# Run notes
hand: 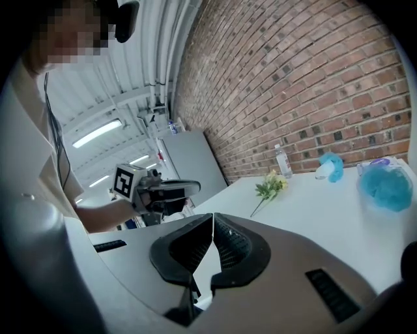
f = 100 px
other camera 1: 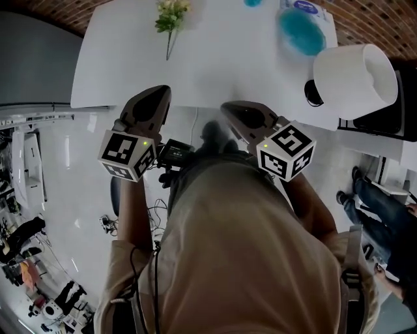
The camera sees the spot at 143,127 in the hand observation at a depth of 219.8 cm.
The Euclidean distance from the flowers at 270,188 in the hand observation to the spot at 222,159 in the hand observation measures 79.9 cm.
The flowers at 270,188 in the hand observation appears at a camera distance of 45.2 cm.
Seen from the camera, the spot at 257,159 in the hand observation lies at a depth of 77.3 cm.
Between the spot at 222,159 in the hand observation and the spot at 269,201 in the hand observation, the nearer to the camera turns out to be the spot at 269,201 in the hand observation.
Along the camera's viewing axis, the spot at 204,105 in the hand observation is 102.0 cm out.
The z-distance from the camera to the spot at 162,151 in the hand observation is 100.7 cm.
